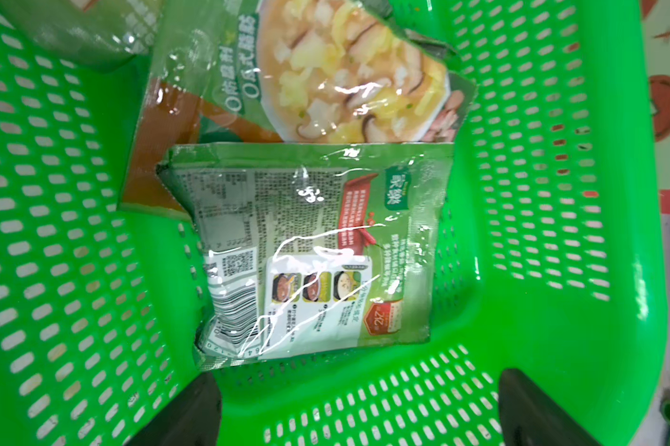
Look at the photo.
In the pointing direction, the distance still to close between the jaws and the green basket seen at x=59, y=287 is twenty-nine millimetres.
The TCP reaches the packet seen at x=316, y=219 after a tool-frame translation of twenty-four millimetres left, four millimetres up and ninety-one millimetres forward.
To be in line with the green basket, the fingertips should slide one hundred eight millimetres left.
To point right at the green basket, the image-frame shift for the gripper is up.
